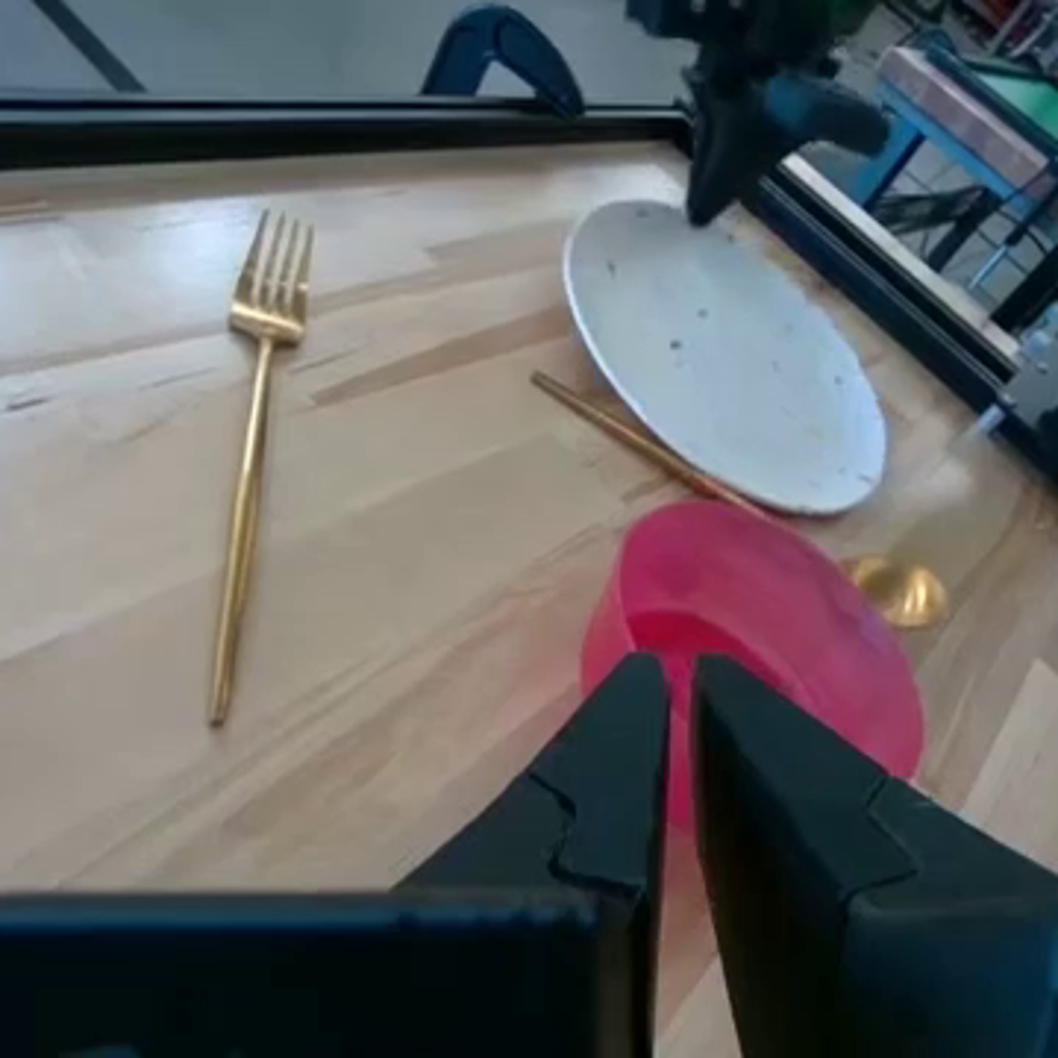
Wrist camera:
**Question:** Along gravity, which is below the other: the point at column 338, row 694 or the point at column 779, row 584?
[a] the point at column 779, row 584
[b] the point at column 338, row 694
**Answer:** b

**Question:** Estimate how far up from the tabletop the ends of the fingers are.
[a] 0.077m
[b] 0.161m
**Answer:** b

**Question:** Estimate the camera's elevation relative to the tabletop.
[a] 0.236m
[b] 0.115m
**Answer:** a

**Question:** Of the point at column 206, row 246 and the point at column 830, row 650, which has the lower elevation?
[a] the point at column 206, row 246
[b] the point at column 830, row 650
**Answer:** a

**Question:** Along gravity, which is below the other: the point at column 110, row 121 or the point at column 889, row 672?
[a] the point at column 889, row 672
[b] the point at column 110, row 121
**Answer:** b

